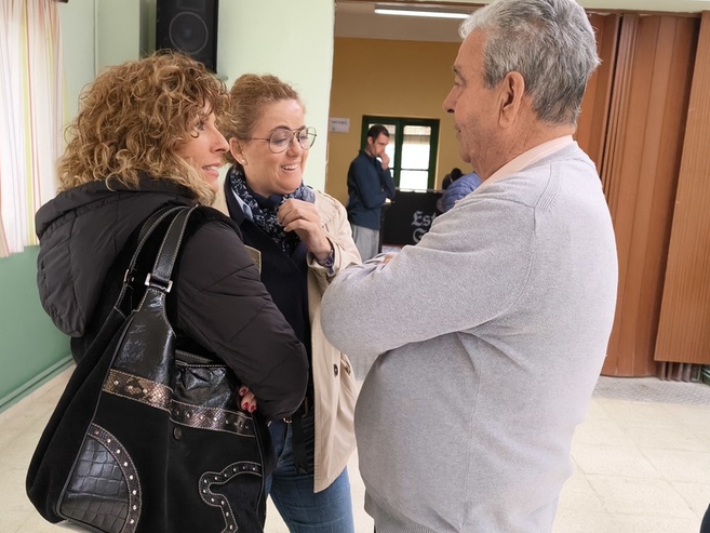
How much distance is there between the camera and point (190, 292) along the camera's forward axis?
96 cm

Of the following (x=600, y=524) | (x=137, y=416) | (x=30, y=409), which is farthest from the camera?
(x=30, y=409)

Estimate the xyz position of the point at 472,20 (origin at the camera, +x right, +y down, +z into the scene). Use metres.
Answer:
(0.18, -0.38, 1.04)

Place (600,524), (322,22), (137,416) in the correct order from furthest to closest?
(322,22) → (600,524) → (137,416)

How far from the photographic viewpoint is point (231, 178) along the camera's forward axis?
4.90 feet

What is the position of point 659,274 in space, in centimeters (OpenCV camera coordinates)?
(201, 5, 452)

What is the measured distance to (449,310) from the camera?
91cm

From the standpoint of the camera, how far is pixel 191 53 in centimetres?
386

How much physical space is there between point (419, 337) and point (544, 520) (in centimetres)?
40

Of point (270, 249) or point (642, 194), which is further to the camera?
point (642, 194)

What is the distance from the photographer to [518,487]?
1.00m

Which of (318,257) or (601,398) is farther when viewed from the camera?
(601,398)

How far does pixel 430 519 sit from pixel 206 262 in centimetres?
52

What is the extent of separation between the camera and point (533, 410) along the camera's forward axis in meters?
0.97

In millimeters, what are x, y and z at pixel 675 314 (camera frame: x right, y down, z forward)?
(2082, 310, 4448)

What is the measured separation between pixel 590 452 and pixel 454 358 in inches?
106

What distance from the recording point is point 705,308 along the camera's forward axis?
14.6 ft

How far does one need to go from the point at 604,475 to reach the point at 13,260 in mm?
2991

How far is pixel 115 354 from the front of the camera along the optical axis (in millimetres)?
910

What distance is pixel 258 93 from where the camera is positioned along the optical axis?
1494 mm

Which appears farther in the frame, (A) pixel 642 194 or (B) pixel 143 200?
(A) pixel 642 194

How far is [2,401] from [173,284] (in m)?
2.75

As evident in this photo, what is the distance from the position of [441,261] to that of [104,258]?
498mm
